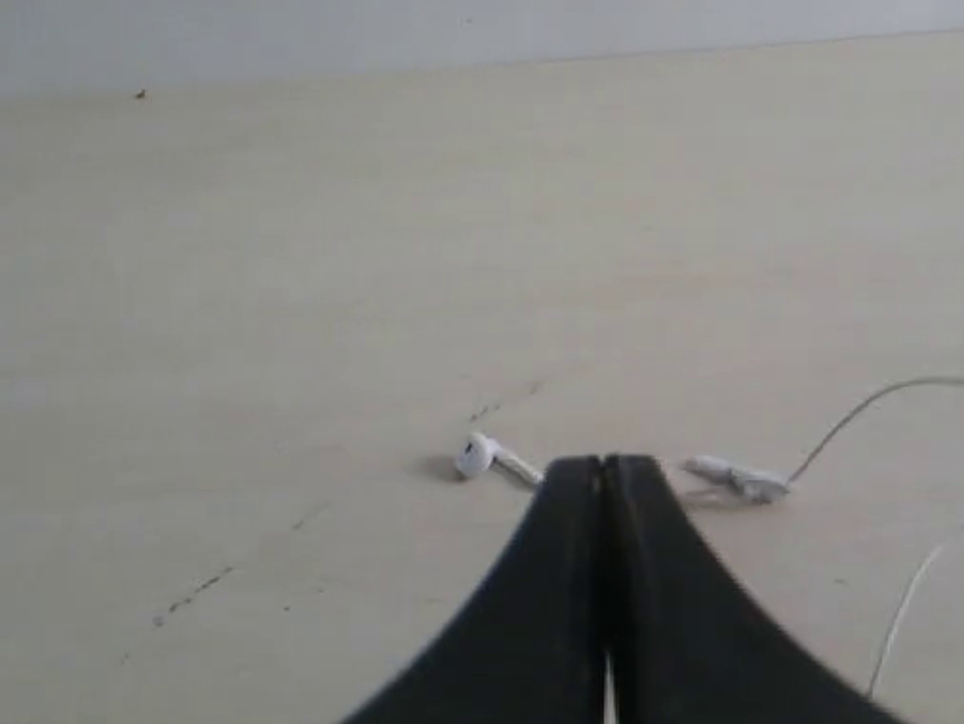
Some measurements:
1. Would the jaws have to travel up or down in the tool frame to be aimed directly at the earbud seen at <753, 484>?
down
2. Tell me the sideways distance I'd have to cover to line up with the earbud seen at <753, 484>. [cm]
right 5.8 centimeters
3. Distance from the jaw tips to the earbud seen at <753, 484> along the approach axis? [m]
0.193 meters
